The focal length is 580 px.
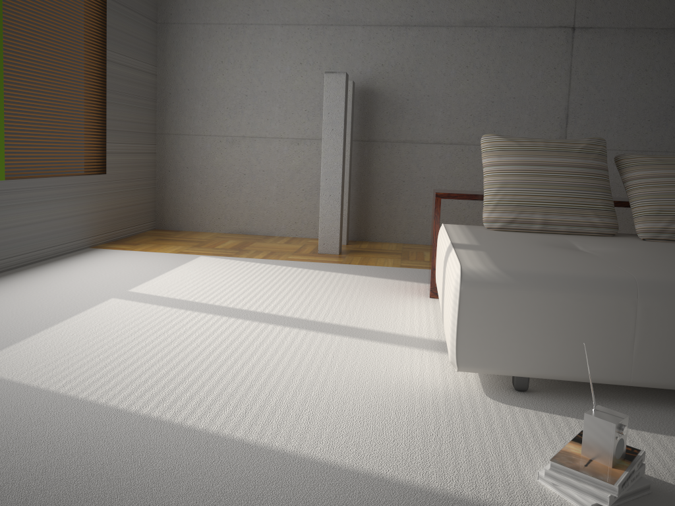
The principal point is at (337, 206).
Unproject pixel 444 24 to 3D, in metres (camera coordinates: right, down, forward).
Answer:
(1.12, -1.90, 6.08)

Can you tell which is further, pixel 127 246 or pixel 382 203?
pixel 382 203

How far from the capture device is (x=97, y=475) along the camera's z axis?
1.68m

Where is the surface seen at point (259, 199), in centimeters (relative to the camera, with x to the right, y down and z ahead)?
(-87, -8, 650)

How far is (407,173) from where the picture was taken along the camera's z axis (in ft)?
20.5

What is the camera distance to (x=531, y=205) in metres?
3.49

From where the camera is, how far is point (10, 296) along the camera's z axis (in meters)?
3.57

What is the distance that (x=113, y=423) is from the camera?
6.55 feet

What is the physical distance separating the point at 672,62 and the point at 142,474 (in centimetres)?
610

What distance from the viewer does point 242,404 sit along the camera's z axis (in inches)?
86.0

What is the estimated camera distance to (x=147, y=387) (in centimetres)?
230

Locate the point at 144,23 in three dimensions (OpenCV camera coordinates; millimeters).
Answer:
(-2046, -1937, 6164)

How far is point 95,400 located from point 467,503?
1386 millimetres

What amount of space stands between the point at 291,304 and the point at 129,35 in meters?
3.71

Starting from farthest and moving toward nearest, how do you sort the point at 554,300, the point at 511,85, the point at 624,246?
the point at 511,85
the point at 624,246
the point at 554,300

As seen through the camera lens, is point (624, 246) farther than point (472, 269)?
Yes

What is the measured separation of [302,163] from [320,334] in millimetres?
3537

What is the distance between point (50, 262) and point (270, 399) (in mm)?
3134

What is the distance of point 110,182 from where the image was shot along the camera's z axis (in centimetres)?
564

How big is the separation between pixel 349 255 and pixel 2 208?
2.84 m

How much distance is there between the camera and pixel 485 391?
94.3 inches

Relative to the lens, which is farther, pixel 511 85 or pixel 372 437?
pixel 511 85

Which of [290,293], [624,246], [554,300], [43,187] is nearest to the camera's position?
[554,300]
